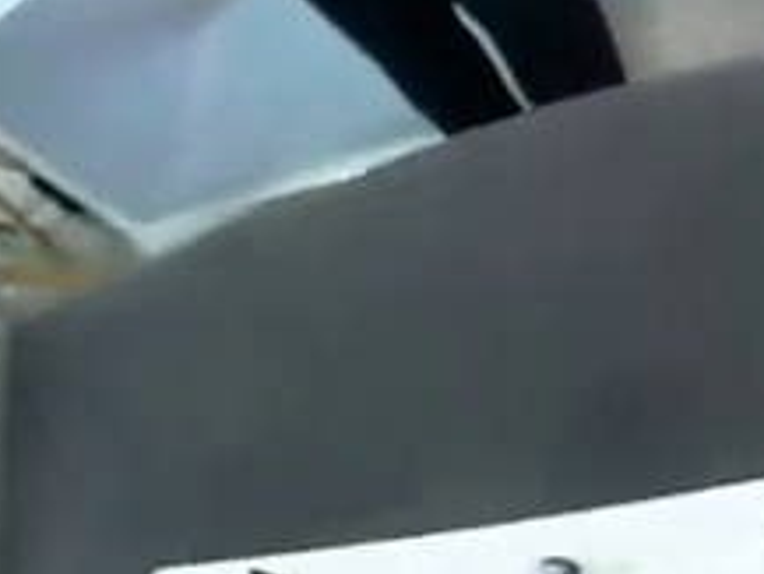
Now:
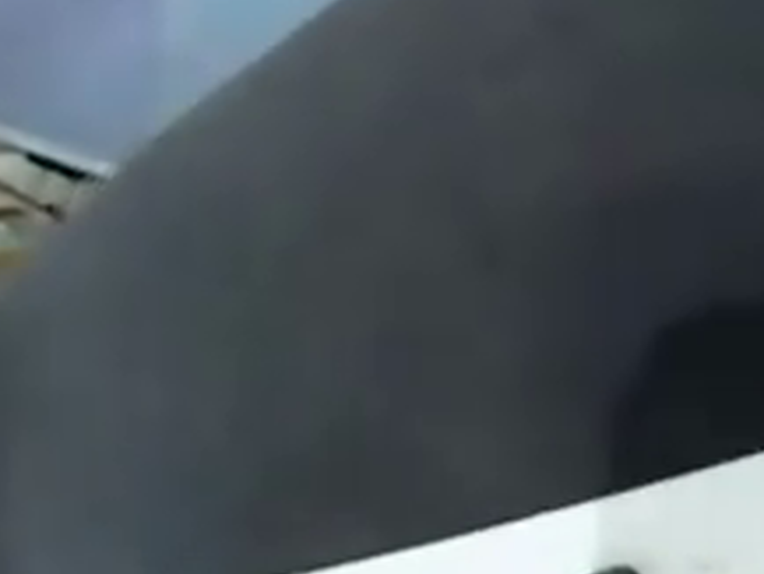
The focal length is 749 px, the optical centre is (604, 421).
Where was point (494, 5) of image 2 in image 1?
[523, 179]
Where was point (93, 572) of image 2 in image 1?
[118, 535]
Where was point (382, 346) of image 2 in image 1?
[409, 403]
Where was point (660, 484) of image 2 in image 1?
[579, 513]
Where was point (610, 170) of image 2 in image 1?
[584, 311]
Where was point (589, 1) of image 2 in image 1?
[588, 191]
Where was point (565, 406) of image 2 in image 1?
[532, 458]
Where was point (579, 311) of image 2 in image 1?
[550, 399]
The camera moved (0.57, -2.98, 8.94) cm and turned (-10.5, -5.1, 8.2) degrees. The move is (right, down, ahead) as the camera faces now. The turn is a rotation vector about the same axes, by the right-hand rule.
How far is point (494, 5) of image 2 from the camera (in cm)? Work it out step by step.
Match in image 1: (523, 179)
Lens distortion: too large to triangulate
Depth by eye ≈ 19.2 cm
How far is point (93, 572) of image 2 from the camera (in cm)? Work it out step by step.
Match in image 1: (118, 535)
Lens distortion: too large to triangulate
Depth by eye ≈ 24.4 cm
